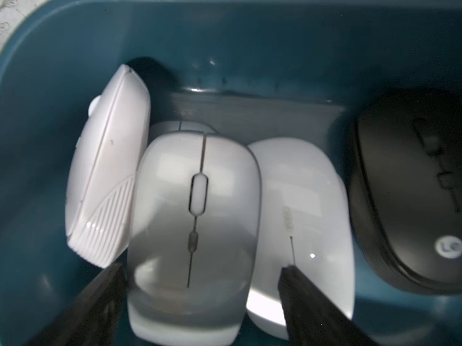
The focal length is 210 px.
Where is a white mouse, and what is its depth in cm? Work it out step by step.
Pixel: (197, 190)
Opposite edges: (131, 233), (256, 246)
Apparent size = sqrt((256 - 131)**2 + (246 - 233)**2) = 126 px
Real size ~ 5.4 cm
Distance = focal length * real size / apparent size = 210 * 5.4 / 126 = 9.0 cm
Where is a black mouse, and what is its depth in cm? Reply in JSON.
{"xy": [429, 202], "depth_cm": 10.0}
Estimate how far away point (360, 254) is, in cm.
12.7
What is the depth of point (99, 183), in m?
0.092
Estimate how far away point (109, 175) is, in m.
0.093
